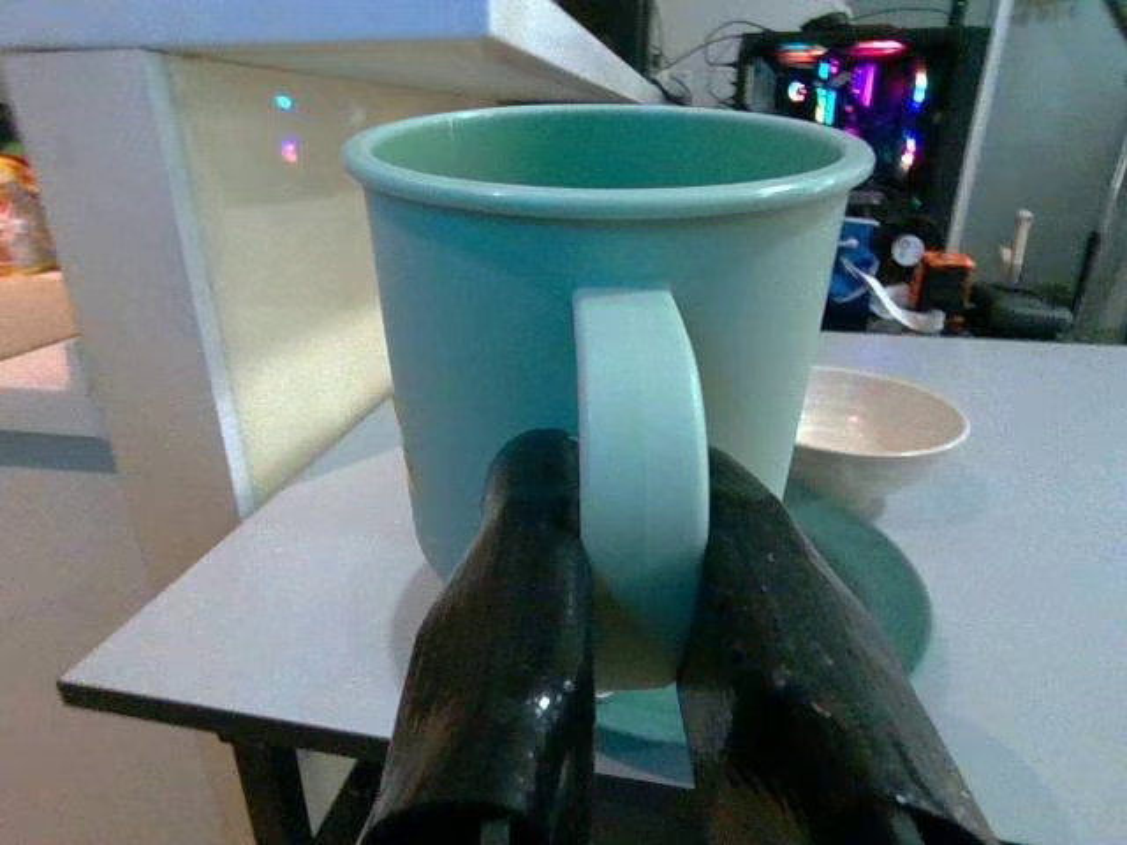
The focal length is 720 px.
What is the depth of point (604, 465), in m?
0.07
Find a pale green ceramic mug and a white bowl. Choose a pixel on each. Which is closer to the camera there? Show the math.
Pale green ceramic mug: at (604, 273), depth: about 9.0 cm
White bowl: at (874, 432), depth: about 47.8 cm
Comparison: 9.0 < 47.8
Closer: pale green ceramic mug
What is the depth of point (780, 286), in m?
0.10
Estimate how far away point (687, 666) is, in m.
0.07
